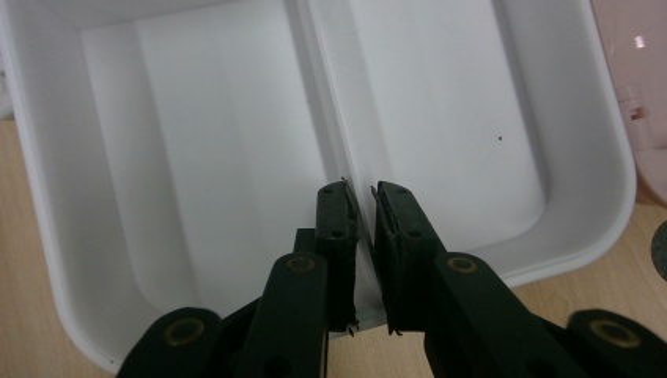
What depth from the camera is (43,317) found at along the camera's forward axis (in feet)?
0.671

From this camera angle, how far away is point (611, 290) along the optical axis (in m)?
0.231

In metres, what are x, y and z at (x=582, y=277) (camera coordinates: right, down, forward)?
(0.169, 0.061, 0.230)

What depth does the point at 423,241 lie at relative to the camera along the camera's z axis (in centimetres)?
7.7

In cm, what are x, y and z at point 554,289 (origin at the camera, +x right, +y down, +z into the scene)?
(14.9, 6.7, 22.8)

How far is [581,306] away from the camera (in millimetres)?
229

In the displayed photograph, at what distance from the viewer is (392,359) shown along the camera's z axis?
218 millimetres

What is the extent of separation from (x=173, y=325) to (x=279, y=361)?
1.9cm

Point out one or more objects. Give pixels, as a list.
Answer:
- tray [195,142]

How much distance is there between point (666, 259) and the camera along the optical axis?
236 mm

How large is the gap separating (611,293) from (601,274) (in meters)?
0.014

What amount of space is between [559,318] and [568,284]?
24 millimetres

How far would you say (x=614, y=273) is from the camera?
0.232 m

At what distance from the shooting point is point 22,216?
207 millimetres
